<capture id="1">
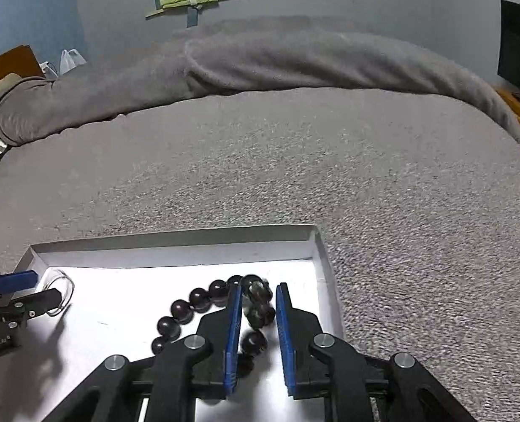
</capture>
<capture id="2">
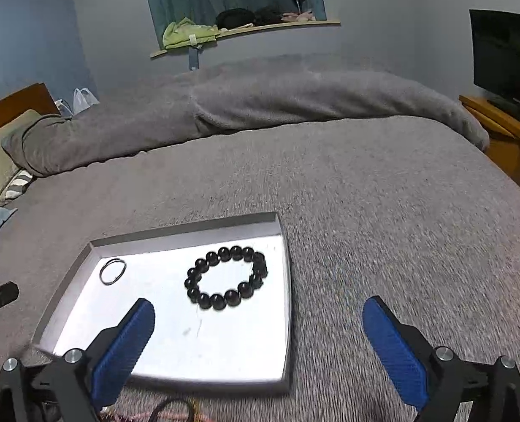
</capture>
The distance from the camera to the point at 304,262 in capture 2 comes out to 0.269 m.
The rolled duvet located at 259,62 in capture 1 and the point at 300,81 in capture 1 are 0.094 m apart.
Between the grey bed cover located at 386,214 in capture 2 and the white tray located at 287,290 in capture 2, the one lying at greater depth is the grey bed cover.
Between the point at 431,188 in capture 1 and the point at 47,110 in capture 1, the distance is 1.032 m.
